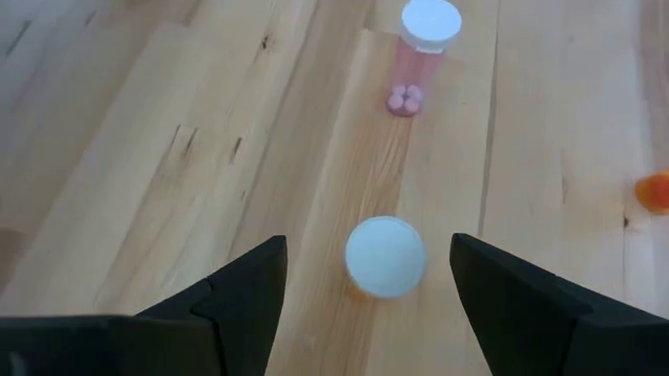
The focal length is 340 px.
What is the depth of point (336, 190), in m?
0.182
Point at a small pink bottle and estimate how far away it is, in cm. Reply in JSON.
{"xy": [423, 59], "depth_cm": 15.0}
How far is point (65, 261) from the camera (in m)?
0.166
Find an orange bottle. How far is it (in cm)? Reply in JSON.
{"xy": [651, 189], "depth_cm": 17.9}
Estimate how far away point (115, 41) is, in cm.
21.6
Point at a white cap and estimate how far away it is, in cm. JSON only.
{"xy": [419, 29], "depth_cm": 14.2}
